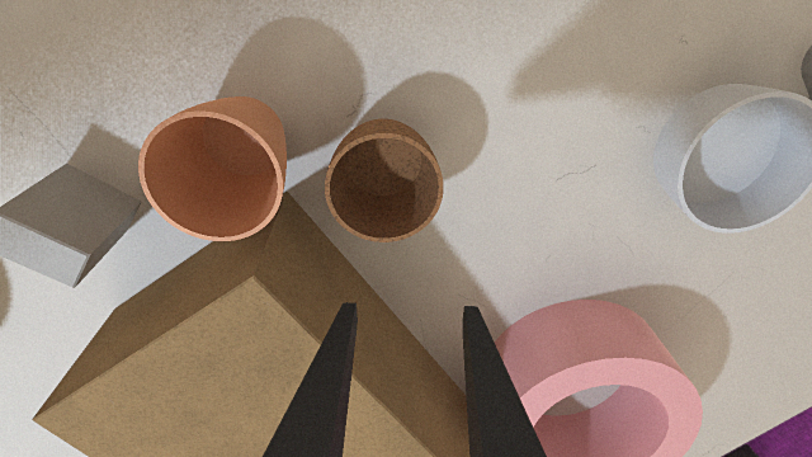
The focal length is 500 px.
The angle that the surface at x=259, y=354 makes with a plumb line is 90 degrees.
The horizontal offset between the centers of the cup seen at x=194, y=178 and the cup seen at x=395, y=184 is 6.4 cm.
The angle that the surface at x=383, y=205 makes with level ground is 78 degrees.
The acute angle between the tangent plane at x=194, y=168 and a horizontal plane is 80 degrees.
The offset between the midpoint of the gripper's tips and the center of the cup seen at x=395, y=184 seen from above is 1.1 cm.
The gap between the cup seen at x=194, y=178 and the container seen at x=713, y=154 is 17.0 cm.
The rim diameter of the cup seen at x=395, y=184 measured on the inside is 4.5 cm.
